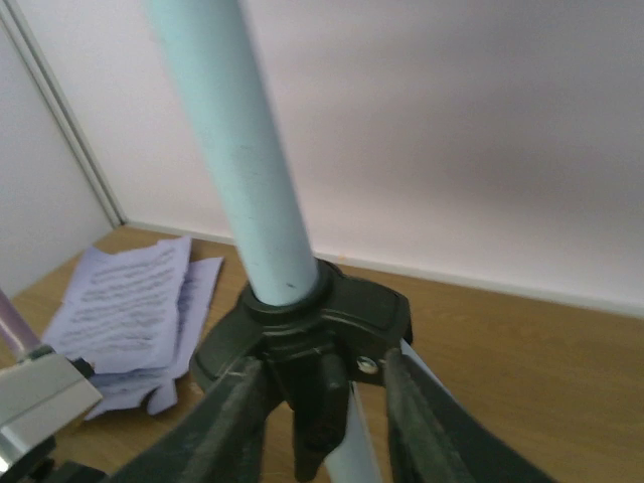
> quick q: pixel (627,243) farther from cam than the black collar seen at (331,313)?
Yes
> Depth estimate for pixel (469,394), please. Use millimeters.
I'd say 390 millimeters.
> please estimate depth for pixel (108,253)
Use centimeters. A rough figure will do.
Estimated at 75 centimeters.
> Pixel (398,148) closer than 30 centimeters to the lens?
No
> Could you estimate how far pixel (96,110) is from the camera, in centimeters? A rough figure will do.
That's 71 centimeters.
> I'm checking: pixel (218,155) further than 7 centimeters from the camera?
Yes
